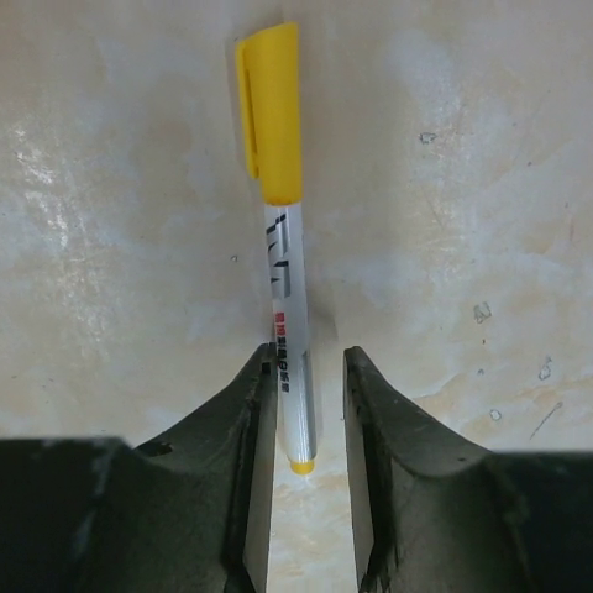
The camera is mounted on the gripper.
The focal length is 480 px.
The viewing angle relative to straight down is 27 degrees.
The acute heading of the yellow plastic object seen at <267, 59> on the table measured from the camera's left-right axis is 88 degrees.
